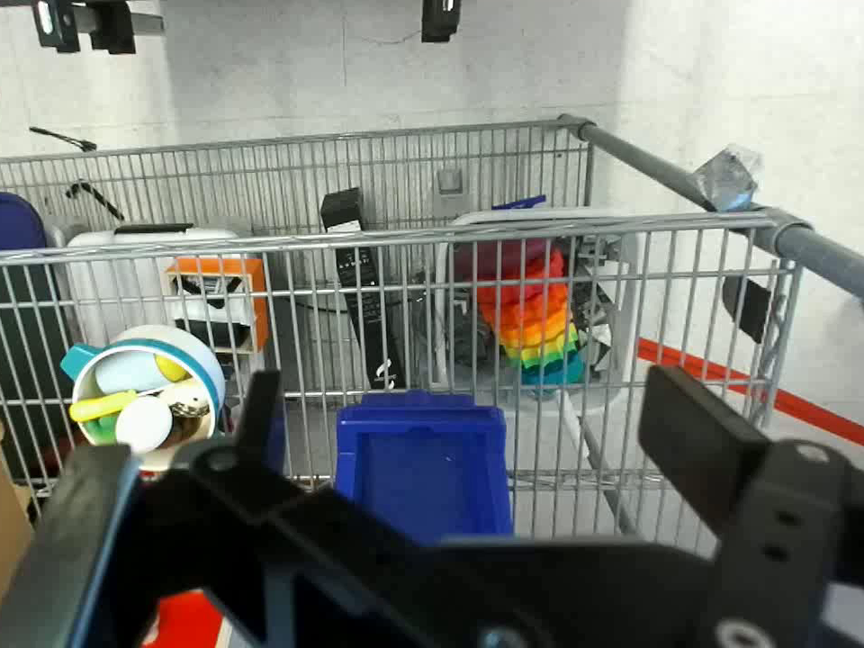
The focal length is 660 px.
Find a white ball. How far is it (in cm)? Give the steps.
Position in the image: (145, 417)
Edge pixels: (126, 406), (161, 442)
Span in the image = √((161 − 126)² + (442 − 406)²) = 50 px
Physical span ≈ 4.2 cm
Distance = focal length × physical span ÷ span in the image = 660 × 4.2 ÷ 50 = 55.4 cm
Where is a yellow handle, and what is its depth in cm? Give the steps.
Position in the image: (93, 408)
Edge pixels: (69, 414), (134, 399)
Span in the image = √((134 − 69)² + (414 − 399)²) = 67 px
Physical span ≈ 5.5 cm
Distance = focal length × physical span ÷ span in the image = 660 × 5.5 ÷ 67 = 54.2 cm
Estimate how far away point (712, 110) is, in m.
1.139
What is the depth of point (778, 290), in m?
0.539
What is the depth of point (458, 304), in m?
1.072
